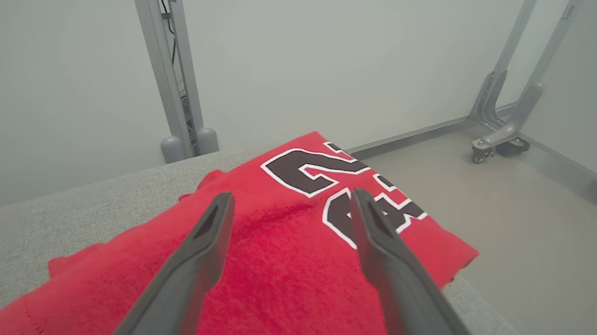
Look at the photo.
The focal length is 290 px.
> How much distance separates the camera from the spot at pixel (372, 224)?
9 centimeters
> Which is closest to the camera between the spot at pixel (59, 243) and the spot at pixel (141, 198)?
the spot at pixel (59, 243)
> Is it the case that the spot at pixel (2, 257) lies farther from the camera than the spot at pixel (181, 180)?
no
> For this image, determine the depth of the spot at pixel (79, 195).
23 centimeters
> How far is the spot at pixel (133, 188) from me, looking through this camera?
24 centimeters
> What is the true 3D distance from the spot at pixel (181, 180) to the spot at pixel (133, 188)?
4 centimeters
